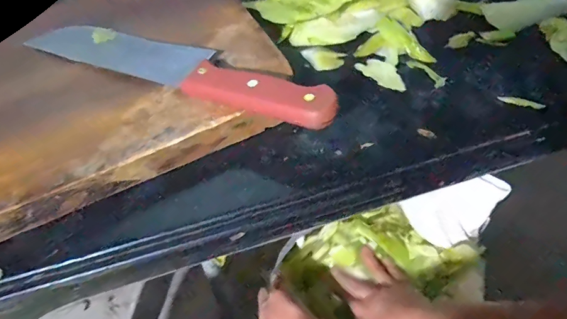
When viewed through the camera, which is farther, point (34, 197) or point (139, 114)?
point (139, 114)

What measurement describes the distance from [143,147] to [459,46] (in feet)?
0.897

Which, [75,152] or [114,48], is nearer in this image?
[75,152]

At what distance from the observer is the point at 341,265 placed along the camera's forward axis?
1.803ft

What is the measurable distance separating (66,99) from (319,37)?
21.1cm

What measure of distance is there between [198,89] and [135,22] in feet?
0.432

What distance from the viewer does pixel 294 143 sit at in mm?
292

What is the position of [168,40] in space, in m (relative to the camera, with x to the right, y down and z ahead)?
(-0.097, -0.100, 0.320)

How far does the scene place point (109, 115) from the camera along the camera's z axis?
27.5 centimetres

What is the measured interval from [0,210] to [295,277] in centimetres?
38.6

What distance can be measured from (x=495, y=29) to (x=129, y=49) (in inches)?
12.33

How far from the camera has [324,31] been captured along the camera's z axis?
0.338 m

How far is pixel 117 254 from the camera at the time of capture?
0.250 meters

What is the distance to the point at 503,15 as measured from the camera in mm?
337

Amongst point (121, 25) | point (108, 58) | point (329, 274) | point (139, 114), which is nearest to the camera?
point (139, 114)

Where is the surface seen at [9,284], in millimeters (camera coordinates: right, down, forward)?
(-177, 81, 246)

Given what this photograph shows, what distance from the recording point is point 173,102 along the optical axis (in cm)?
28.0

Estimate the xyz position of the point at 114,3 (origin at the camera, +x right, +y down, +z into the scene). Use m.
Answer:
(-0.169, -0.156, 0.381)

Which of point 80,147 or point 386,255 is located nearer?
point 80,147

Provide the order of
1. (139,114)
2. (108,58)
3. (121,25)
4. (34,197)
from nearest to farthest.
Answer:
(34,197)
(139,114)
(108,58)
(121,25)

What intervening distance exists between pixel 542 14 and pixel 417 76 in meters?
0.128

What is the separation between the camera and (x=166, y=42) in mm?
318

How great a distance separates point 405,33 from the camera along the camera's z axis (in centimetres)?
33.1
